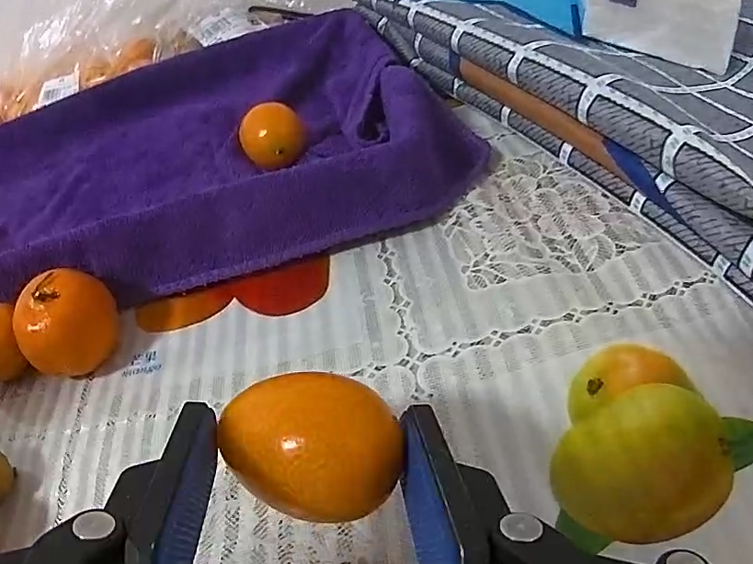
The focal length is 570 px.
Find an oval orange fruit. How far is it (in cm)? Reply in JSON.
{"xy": [313, 445], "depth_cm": 10.0}
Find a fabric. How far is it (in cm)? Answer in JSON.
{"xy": [130, 179], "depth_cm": 31.3}
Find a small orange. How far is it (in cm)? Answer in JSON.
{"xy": [63, 311], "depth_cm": 19.1}
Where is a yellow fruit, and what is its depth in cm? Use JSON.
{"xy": [645, 469], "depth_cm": 12.1}
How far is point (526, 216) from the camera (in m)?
0.209
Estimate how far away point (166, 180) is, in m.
0.299
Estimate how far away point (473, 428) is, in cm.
14.9
